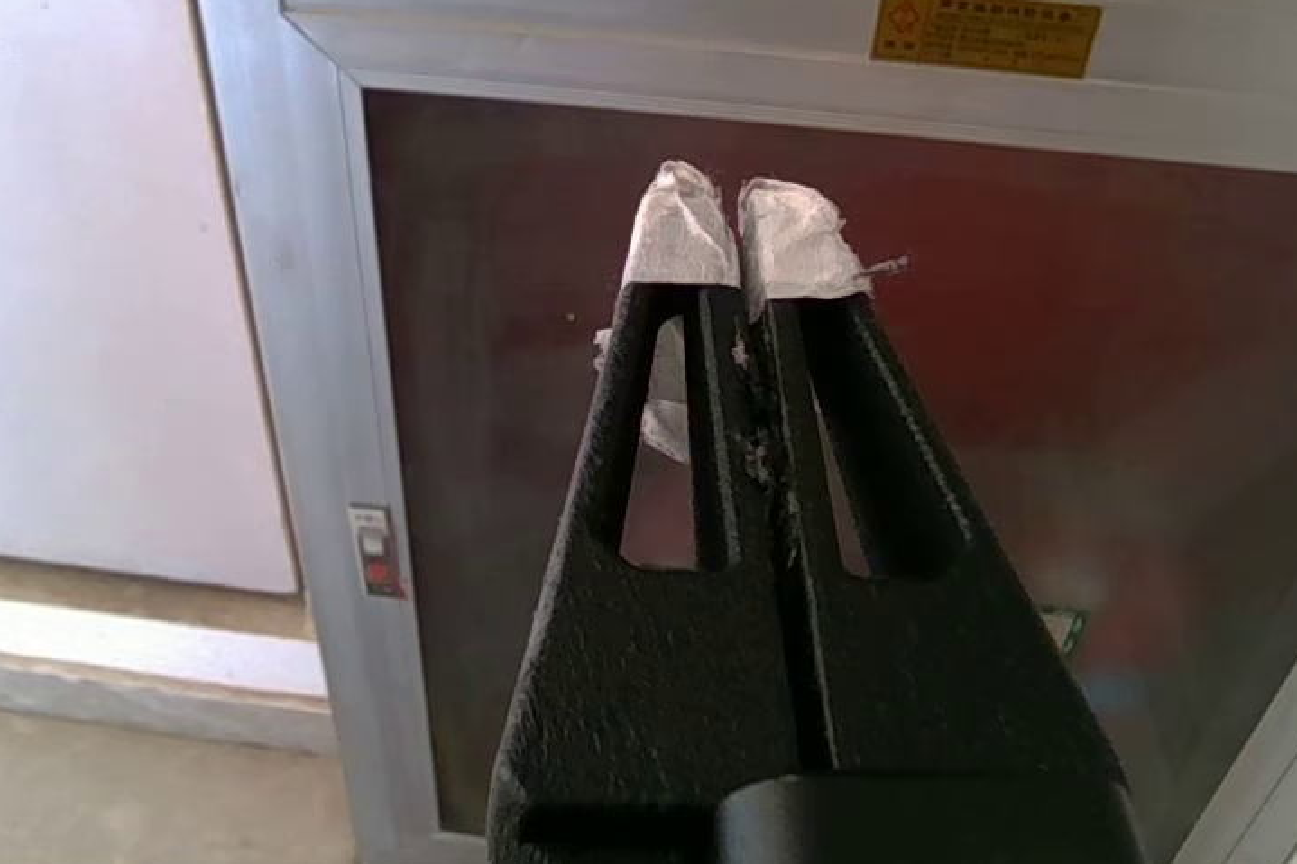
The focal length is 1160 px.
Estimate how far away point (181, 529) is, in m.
1.130
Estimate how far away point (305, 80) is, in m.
0.557
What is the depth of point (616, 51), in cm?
53.0
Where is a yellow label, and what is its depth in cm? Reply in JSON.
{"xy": [1027, 35], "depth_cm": 50.5}
